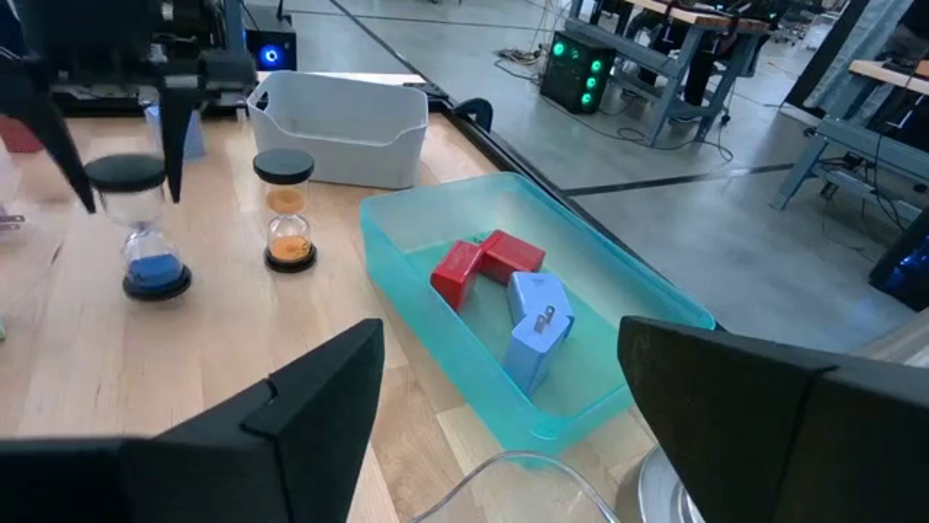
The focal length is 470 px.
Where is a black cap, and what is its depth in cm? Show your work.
Position in the image: (282, 166)
Edge pixels: (253, 166), (314, 166)
Apparent size = 314 − 253 = 61 px
Physical size ≈ 4.5 cm
Distance from the camera = focal length × physical size / apparent size = 470 × 4.5 / 61 = 34.7 cm
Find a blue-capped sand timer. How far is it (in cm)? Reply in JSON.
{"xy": [127, 175], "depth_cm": 30.6}
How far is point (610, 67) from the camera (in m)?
3.375
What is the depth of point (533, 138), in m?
3.006
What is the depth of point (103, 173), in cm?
30.1
